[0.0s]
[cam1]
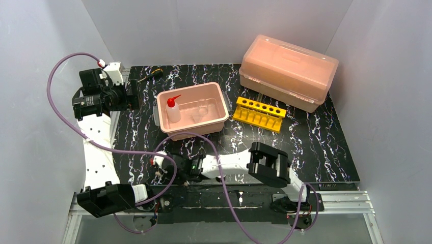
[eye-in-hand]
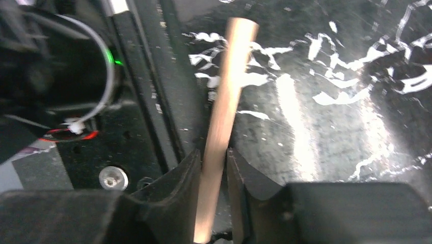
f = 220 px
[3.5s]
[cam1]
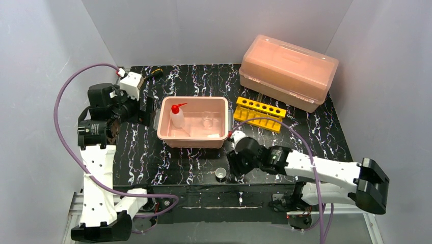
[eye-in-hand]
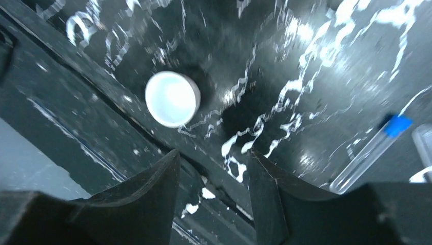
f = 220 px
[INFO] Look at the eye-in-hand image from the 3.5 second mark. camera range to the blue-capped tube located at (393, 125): 17.7 cm
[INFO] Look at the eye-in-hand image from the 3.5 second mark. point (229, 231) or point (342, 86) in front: point (342, 86)
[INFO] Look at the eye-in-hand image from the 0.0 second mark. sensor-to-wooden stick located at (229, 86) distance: 13.5 cm
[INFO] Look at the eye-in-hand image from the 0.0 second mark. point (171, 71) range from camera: 15.0 cm
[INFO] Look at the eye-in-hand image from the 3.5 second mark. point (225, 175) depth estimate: 23.4 cm
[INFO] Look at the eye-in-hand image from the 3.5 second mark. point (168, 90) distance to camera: 18.5 cm
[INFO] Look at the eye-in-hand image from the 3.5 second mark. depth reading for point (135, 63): 22.7 cm
